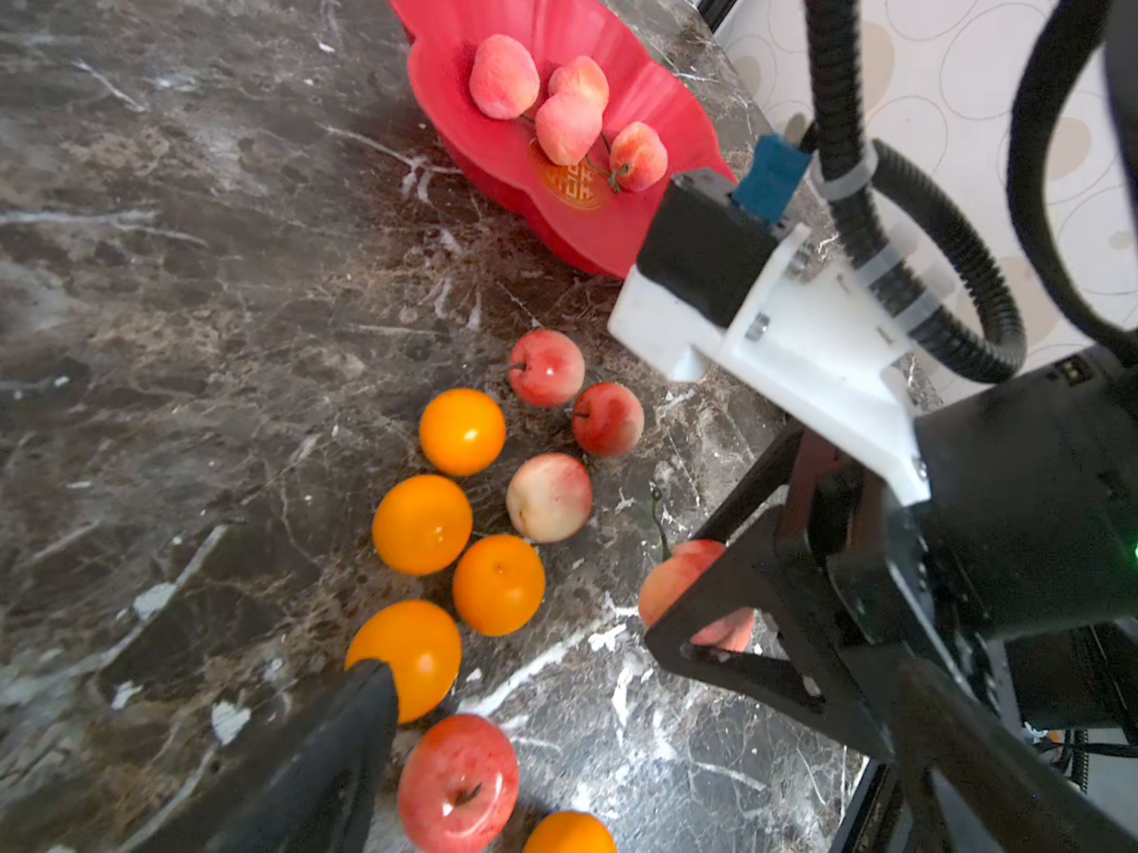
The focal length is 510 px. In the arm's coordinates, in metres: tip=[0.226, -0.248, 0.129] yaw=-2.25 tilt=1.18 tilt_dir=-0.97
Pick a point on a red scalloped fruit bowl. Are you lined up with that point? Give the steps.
Red scalloped fruit bowl: at (465, 10)
Spot straight below the gripper: (472, 725)
Error right in the image ≈ -0.079 m
Error up in the image ≈ 0.351 m
Image right, in the arm's axes = (cos(yaw), sin(yaw)) = (cos(-2.25), sin(-2.25)) = (-0.628, -0.778)
Image up, in the arm's axes = (-sin(yaw), cos(yaw)) = (0.778, -0.628)
Move = error right * image right + error up * image up = -0.079 * (-0.628, -0.778) + 0.351 * (0.778, -0.628) = (0.323, -0.159) m
Target = tip + move = (0.226, -0.248) + (0.323, -0.159) = (0.549, -0.407) m
Length of the move = sqrt(0.323^2 + (-0.159)^2) = 0.360 m
Lined up (within 0.02 m)? 0.360 >= 0.02, so no
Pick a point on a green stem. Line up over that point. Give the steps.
Green stem: at (657, 517)
Spot straight below the gripper: (472, 725)
Error right in the image ≈ 0.091 m
Error up in the image ≈ 0.096 m
Image right, in the arm's axes = (cos(yaw), sin(yaw)) = (cos(-2.25), sin(-2.25)) = (-0.628, -0.778)
Image up, in the arm's axes = (-sin(yaw), cos(yaw)) = (0.778, -0.628)
Move = error right * image right + error up * image up = 0.091 * (-0.628, -0.778) + 0.096 * (0.778, -0.628) = (0.018, -0.131) m
Target = tip + move = (0.226, -0.248) + (0.018, -0.131) = (0.244, -0.379) m
Length of the move = sqrt(0.018^2 + (-0.131)^2) = 0.132 m
Lined up before the move (within 0.02 m)? 0.132 >= 0.02, so no
